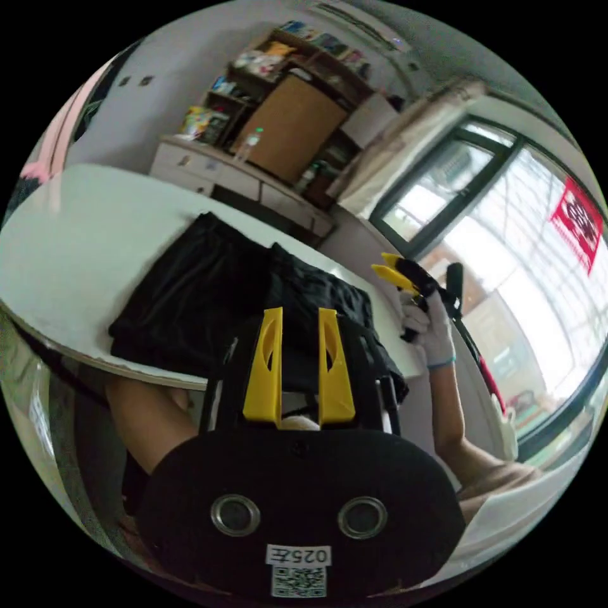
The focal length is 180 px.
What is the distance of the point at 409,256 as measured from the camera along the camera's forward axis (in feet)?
3.930

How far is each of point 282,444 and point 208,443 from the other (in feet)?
0.084

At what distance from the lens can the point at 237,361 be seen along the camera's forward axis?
0.080 metres

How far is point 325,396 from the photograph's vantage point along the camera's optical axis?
6.7 centimetres

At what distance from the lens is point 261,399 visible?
0.065 meters

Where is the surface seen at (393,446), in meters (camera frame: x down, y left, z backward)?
(0.044, -0.028, -0.043)

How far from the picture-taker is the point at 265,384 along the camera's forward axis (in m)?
0.071

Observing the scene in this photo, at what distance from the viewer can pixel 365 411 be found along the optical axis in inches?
2.37

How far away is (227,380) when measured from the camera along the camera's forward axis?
72 mm

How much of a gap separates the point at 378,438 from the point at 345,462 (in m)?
0.013

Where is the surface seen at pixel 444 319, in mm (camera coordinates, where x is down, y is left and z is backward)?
(16, -219, -229)

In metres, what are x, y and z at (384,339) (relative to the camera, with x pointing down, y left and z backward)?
(0.106, -0.279, -0.593)

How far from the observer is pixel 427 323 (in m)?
0.246

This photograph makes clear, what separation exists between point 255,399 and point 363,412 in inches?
1.71

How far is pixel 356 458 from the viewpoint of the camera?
41 mm
